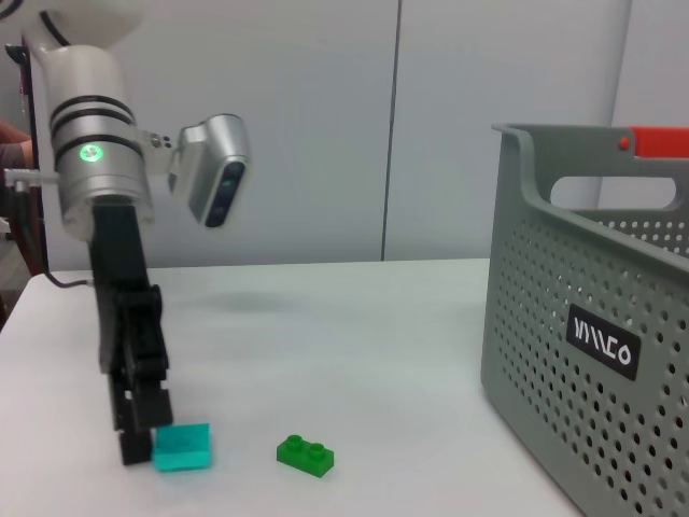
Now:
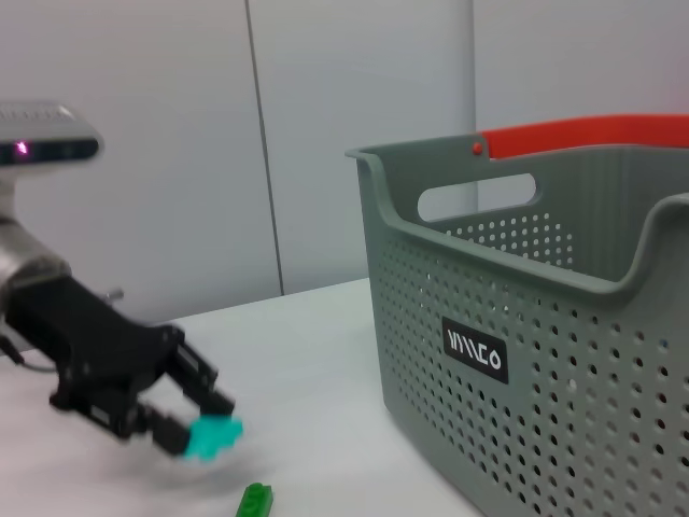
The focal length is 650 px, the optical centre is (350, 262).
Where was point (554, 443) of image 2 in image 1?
[674, 446]
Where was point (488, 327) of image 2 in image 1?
[623, 322]
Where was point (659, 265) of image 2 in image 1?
out of view
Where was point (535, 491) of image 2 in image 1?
[640, 490]
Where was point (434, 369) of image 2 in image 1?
[549, 355]
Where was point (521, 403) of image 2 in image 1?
[645, 402]
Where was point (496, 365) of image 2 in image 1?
[625, 361]
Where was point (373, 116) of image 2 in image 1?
[506, 98]
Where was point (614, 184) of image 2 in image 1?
out of view
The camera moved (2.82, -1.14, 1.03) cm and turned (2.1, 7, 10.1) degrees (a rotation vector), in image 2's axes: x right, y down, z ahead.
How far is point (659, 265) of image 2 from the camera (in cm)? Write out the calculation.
Match in image 1: out of view, so can't triangulate
Depth ≈ 21.9 cm
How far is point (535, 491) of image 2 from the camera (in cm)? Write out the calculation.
Match in image 1: (640, 490)
Lens distortion: small
Without the rotation = (640, 490) rotated by (-2.1, -7, -10.1) degrees = (588, 459)
Shift in x = 588 - 535 = 53 px
Pixels from centre = 588 - 350 = 238 px
Depth = (focal length * move right - pixels from centre * move ahead) / shift = (650 * 2.82 - 238 * 1.03) / 53 = (1833 - 245.14) / 53 = 1587.86 / 53 = 30.0 cm
